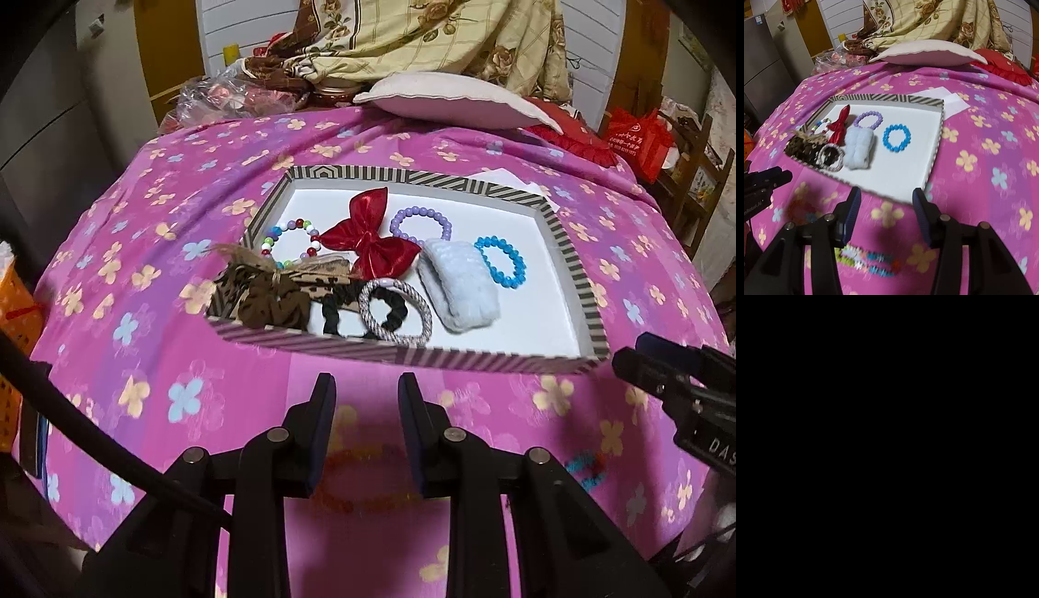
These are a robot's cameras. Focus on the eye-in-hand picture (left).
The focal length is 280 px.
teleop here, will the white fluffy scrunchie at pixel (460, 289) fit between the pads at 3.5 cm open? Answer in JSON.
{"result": false}
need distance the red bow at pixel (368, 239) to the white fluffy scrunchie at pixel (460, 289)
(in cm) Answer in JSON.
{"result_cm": 9.9}
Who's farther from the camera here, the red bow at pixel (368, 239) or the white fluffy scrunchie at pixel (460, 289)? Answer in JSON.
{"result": "red bow"}
